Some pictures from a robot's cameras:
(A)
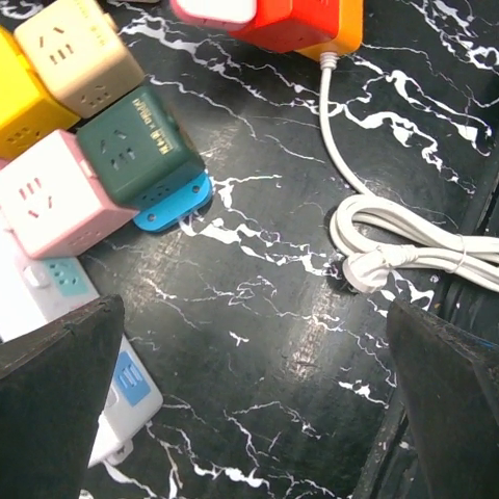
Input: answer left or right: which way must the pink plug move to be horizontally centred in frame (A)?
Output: Right.
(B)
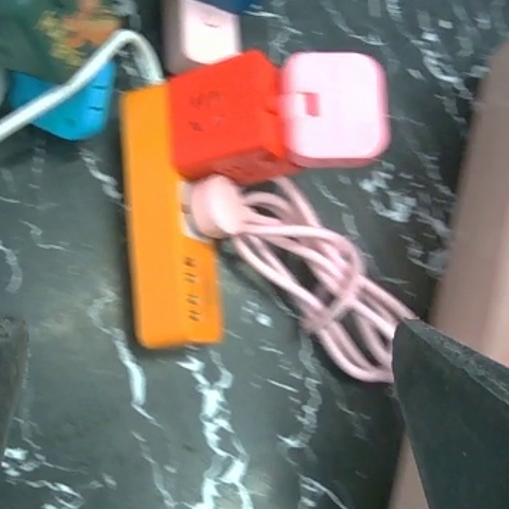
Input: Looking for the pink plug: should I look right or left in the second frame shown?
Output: Right.
